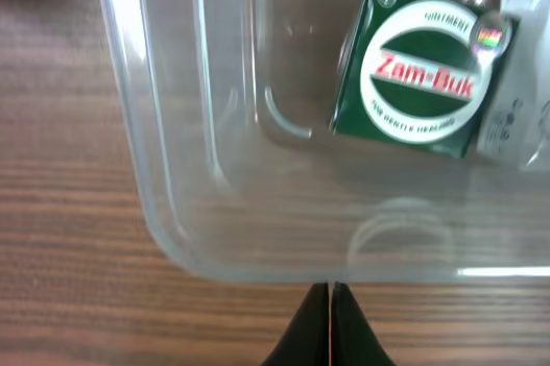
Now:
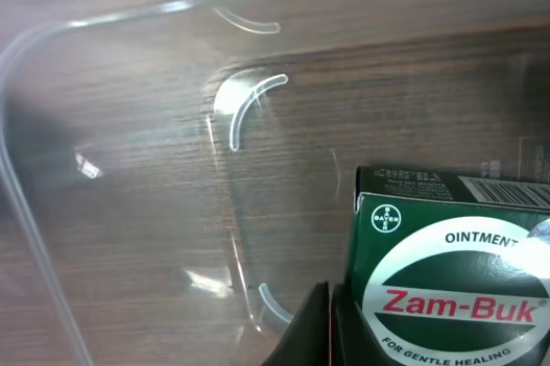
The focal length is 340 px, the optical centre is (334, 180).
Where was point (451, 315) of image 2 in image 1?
[420, 83]
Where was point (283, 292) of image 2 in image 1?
[282, 101]
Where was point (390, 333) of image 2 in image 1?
[377, 95]
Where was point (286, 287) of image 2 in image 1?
[285, 96]
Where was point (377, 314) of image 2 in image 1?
[371, 76]
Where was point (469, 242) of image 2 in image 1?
[438, 22]
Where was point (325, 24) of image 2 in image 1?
out of view
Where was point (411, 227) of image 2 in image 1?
[403, 1]
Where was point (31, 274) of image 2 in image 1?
[42, 65]
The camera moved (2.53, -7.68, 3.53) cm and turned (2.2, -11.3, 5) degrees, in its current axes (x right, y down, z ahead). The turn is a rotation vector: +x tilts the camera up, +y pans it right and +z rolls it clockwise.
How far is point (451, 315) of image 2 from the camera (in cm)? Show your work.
In image 1: (420, 83)
Lens distortion: small
Without the rotation = (420, 83) rotated by (-2.2, 11.3, -5) degrees = (486, 80)
Shift in y = 80 - 315 = -235 px
Pixels from centre = 80 - 180 = -100 px
Depth = (focal length × move down - pixels from centre × move ahead) / shift = (340 × (-7.68) - (-100) × 3.53) / (-235) = (-2611.2 - (-353)) / (-235) = -2258.2 / (-235) = 9.6 cm
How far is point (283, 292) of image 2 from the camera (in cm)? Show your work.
In image 1: (282, 101)
Lens distortion: small
Without the rotation = (282, 101) rotated by (-2.2, 11.3, -5) degrees = (344, 117)
Shift in y = 117 - 292 = -175 px
Pixels from centre = 117 - 180 = -63 px
Depth = (focal length × move down - pixels from centre × move ahead) / shift = (340 × (-7.68) - (-63) × 3.53) / (-175) = (-2611.2 - (-222.39)) / (-175) = -2388.81 / (-175) = 13.7 cm
